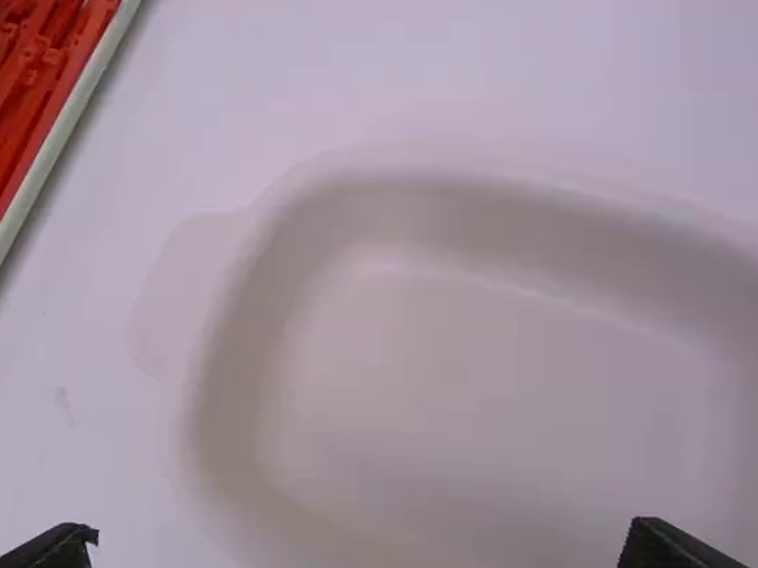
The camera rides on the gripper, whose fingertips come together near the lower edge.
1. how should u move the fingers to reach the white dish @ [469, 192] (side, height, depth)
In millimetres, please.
right by 37 millimetres, up by 37 millimetres, forward by 125 millimetres
